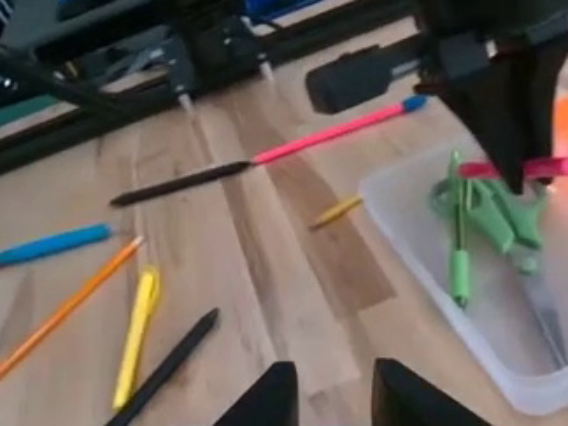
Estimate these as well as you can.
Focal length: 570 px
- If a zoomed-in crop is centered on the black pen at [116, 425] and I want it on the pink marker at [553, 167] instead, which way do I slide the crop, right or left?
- Right.
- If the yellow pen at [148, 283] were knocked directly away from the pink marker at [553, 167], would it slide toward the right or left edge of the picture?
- Left.
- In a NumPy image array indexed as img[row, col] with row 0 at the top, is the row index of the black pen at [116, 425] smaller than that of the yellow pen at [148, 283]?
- No.
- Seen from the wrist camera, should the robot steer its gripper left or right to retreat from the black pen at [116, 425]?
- Right.
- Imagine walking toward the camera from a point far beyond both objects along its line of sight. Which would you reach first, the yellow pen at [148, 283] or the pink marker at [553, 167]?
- The yellow pen.
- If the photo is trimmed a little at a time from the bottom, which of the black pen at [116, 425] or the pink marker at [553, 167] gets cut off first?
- The black pen.
